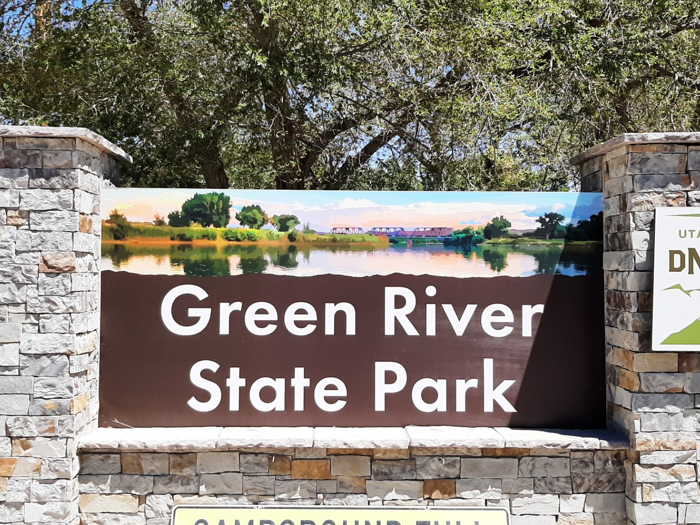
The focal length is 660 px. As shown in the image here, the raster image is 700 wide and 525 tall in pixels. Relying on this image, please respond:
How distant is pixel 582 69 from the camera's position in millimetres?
7071

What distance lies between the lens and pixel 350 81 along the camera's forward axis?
25.3ft

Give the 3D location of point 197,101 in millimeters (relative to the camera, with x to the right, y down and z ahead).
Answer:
(-1849, -1950, 7984)

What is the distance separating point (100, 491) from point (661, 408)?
13.3 feet

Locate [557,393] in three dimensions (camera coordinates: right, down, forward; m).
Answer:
(1.60, 1.01, 5.15)

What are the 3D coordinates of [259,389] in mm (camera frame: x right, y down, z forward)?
(-691, 966, 5055)

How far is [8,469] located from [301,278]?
8.02ft

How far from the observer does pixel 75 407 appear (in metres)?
4.66

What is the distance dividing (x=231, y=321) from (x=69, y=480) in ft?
5.10

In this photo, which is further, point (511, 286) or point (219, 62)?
point (219, 62)

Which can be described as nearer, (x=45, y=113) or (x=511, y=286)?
(x=511, y=286)

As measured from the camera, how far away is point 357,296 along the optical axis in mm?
5126

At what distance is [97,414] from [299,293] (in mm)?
1797

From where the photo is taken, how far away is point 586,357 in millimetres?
5191

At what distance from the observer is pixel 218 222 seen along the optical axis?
512cm

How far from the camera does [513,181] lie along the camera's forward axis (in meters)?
8.12

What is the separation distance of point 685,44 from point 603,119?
46.3 inches

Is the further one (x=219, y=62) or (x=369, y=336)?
(x=219, y=62)

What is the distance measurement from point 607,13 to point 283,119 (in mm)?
3707

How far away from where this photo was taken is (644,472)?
472cm

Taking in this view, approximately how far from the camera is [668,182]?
4817 millimetres
